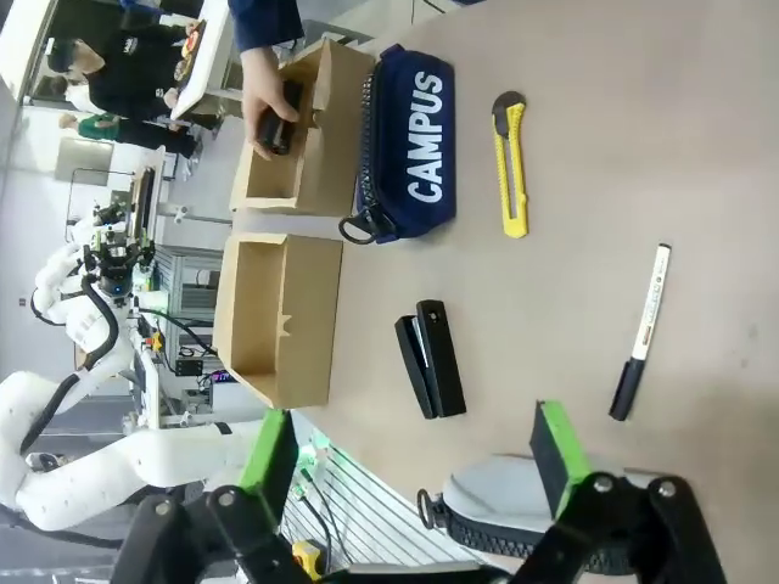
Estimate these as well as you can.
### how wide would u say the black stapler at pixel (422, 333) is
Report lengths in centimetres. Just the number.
5.3

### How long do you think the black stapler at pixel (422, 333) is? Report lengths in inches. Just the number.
4.5

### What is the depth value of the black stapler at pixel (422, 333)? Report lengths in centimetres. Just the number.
43.9

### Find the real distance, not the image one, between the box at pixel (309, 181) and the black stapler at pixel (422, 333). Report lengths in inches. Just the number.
10.0

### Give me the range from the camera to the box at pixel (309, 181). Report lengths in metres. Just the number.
0.542

